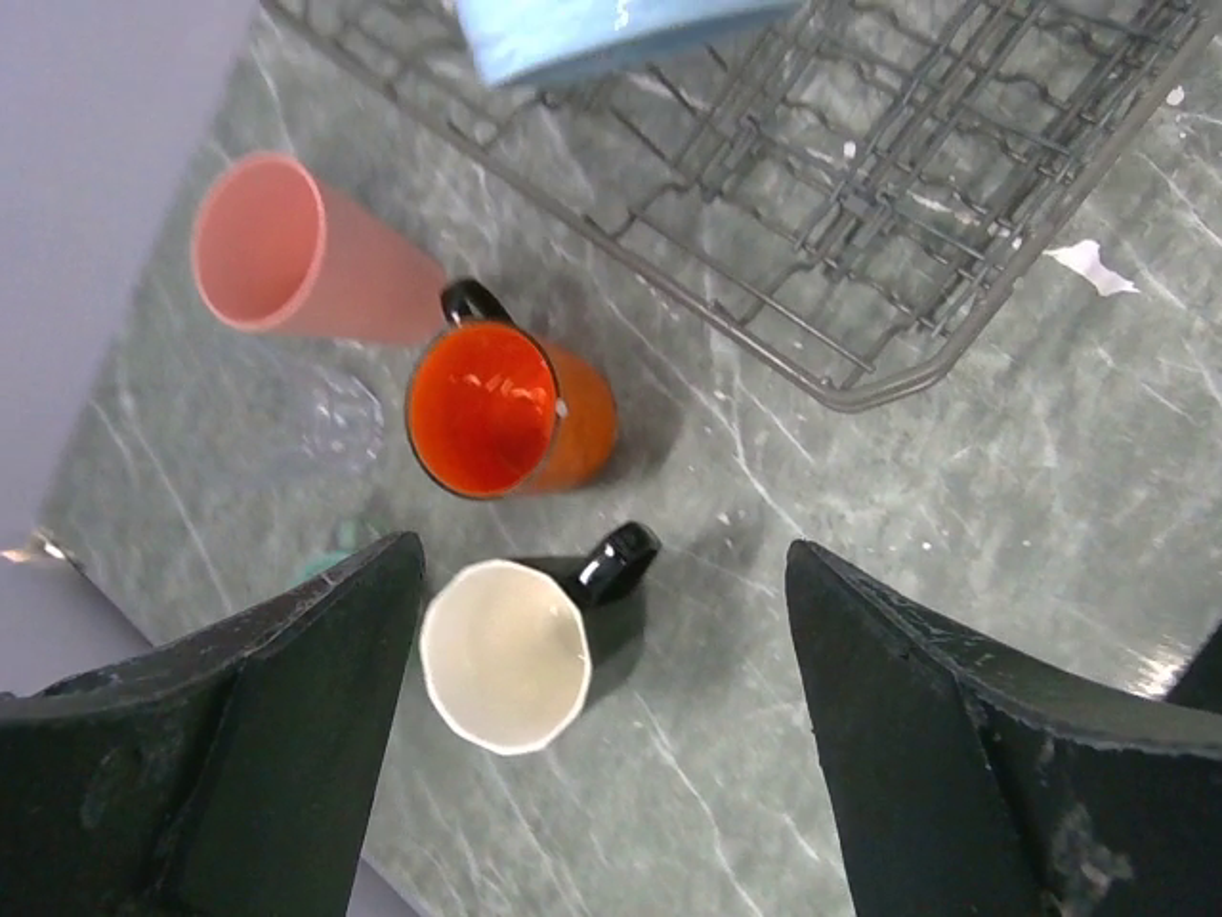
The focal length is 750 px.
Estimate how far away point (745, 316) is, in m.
0.405
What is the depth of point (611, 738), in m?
0.425
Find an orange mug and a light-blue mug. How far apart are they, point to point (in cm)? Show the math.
Orange mug: pixel (510, 415), depth ≈ 44.2 cm
Light-blue mug: pixel (541, 42), depth ≈ 17.8 cm
Gap across the image ≈ 8.4 cm
Depth gap = 44.2 - 17.8 = 26.4 cm
Straight-line distance = √(gap across the image² + depth gap²) = √(8.4² + 26.4²) = 27.7 cm
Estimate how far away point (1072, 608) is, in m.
0.345
